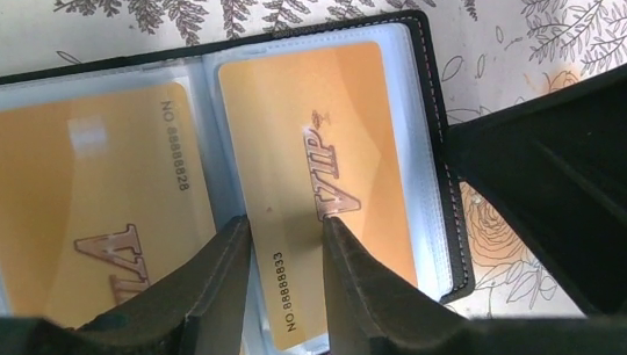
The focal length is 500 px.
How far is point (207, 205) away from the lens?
0.138m

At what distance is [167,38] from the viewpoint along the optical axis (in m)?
0.142

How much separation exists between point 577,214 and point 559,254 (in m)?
0.012

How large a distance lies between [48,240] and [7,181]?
17mm

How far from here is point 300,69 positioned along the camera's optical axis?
0.146 metres

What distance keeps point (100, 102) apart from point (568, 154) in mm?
121

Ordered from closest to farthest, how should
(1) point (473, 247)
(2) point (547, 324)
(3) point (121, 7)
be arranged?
(2) point (547, 324), (3) point (121, 7), (1) point (473, 247)

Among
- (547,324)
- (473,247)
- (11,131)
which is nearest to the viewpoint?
(547,324)

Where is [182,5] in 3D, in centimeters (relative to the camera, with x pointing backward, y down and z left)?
(-14.4, -5.1, 3.8)

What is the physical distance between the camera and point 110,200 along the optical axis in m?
0.126

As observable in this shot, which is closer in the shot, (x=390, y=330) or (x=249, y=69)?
(x=390, y=330)

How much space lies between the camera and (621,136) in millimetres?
120

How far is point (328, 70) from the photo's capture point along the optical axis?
0.150 m

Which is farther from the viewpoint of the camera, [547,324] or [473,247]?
[473,247]

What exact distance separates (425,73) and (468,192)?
0.047 metres

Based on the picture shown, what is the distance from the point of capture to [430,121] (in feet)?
0.572

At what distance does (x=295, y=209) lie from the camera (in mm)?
148

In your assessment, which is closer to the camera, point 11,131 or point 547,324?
point 547,324

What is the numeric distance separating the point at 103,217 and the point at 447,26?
0.133 meters

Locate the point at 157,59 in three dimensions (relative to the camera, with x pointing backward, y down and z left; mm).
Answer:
(-141, -34, 45)

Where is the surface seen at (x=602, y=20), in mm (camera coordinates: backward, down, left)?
(-211, -66, -121)

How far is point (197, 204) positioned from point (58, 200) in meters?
0.035

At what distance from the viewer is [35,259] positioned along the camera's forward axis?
120 millimetres
